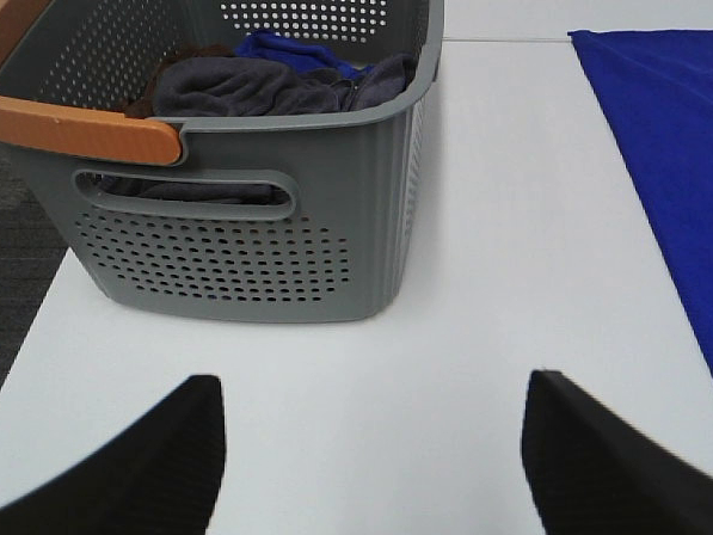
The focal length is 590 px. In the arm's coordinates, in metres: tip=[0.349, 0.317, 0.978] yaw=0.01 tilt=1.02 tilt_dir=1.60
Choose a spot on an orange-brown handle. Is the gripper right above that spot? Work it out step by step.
Orange-brown handle: pixel (87, 129)
Going straight down, the gripper lands: below the picture
Gap right in the picture ≈ -0.134 m
Gap up in the picture ≈ 0.171 m
Picture right, in the arm's axes = (cos(yaw), sin(yaw)) = (cos(0.01), sin(0.01)) = (1.000, 0.010)
Picture up, in the arm's axes = (-sin(yaw), cos(yaw)) = (-0.010, 1.000)
Move = gap right × picture right + gap up × picture up = -0.134 × (1.000, 0.010) + 0.171 × (-0.010, 1.000) = (-0.136, 0.170) m
Goal = tip + move = (0.349, 0.317) + (-0.136, 0.170) = (0.213, 0.487) m
Length of the move = √((-0.136)² + 0.170²) = 0.218 m
Lined up (within 0.02 m)? 0.218 ≥ 0.02, so no
